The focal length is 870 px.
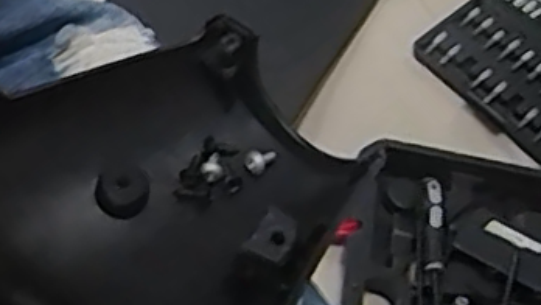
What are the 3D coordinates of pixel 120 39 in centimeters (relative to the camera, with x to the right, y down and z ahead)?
(-6.1, -4.6, 35.0)

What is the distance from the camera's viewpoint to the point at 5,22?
0.34 metres

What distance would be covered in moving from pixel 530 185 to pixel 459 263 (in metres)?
0.14

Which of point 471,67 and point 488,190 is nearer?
point 488,190

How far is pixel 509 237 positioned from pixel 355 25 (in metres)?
0.34

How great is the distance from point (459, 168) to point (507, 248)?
0.354 feet

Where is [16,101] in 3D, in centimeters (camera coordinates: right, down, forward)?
(-8.2, -1.6, 27.6)

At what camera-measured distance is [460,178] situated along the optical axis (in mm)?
914

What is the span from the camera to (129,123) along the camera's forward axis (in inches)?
11.82

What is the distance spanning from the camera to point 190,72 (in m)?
0.30

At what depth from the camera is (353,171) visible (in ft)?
1.00

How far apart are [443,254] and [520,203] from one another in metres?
0.14

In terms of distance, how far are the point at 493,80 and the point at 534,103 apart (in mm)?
51

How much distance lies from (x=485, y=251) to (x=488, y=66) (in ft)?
0.87

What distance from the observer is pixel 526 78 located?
1.02 meters

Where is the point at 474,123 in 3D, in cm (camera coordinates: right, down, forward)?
(22.7, -3.2, 100.1)

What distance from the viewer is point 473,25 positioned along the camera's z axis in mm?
1051

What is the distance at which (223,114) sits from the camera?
0.31 meters

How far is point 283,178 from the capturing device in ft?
1.02
